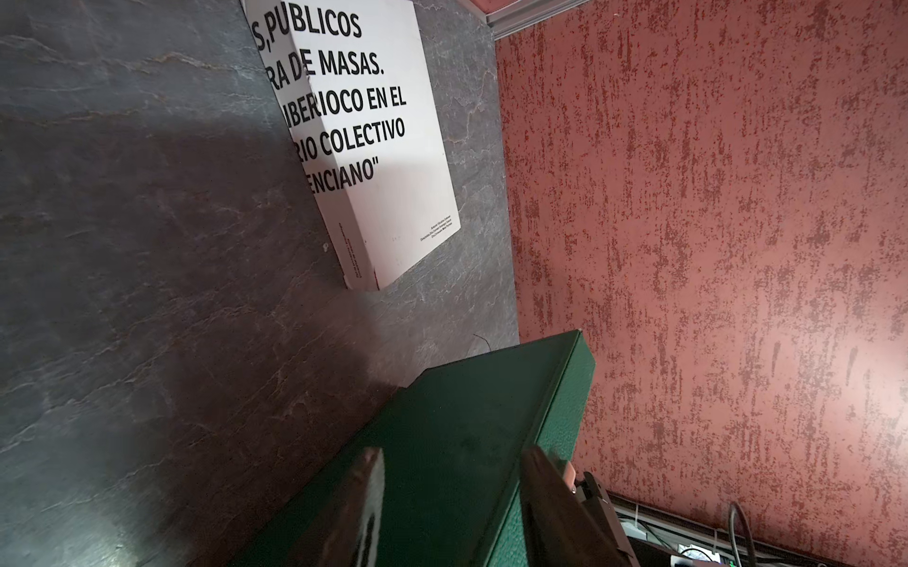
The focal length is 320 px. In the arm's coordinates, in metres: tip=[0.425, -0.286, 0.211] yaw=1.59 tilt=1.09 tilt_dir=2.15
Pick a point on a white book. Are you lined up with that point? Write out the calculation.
White book: pixel (342, 50)
Spot straight below the gripper: (181, 373)
Offset right in the picture ≈ 0.082 m
Offset up in the picture ≈ 0.220 m
Picture right, in the arm's axes = (cos(yaw), sin(yaw)) = (cos(1.59), sin(1.59)) = (-0.019, 1.000)
Picture up, in the arm's axes = (-sin(yaw), cos(yaw)) = (-1.000, -0.019)
Move = offset right · picture right + offset up · picture up = 0.082 · (-0.019, 1.000) + 0.220 · (-1.000, -0.019) = (-0.222, 0.078) m
New position = tip + move = (0.425, -0.286) + (-0.222, 0.078) = (0.203, -0.208) m
Length of the move = √((-0.222)² + 0.078²) = 0.235 m
Lined up (within 0.02 m)? 0.235 ≥ 0.02, so no
